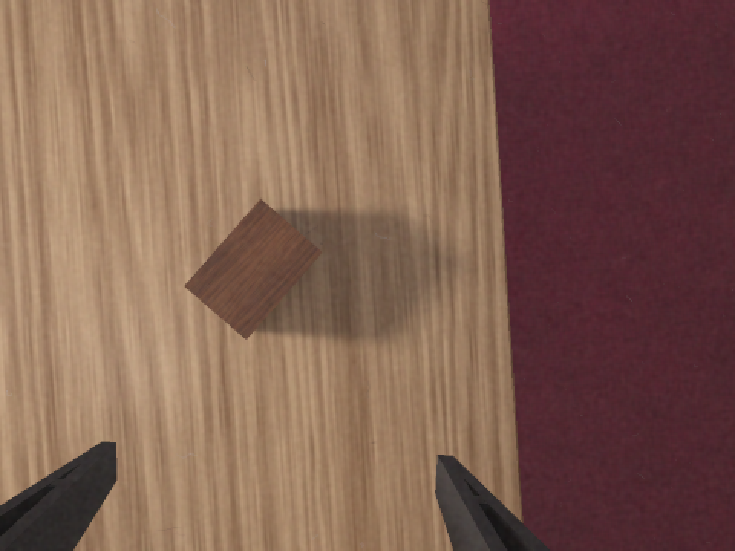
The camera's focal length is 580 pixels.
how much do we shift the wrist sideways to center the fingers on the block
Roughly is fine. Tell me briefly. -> Maybe 3 cm left.
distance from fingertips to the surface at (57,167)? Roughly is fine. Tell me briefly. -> 30 cm from the fingertips.
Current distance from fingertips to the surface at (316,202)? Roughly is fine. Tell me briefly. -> That's about 26 cm.
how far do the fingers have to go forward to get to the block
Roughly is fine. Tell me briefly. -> That'd be 19 cm.
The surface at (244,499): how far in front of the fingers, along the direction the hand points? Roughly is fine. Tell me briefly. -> Roughly 22 cm ahead of the tips.
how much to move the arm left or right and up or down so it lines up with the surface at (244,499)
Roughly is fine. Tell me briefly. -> 4 cm left and 13 cm down, roughly.
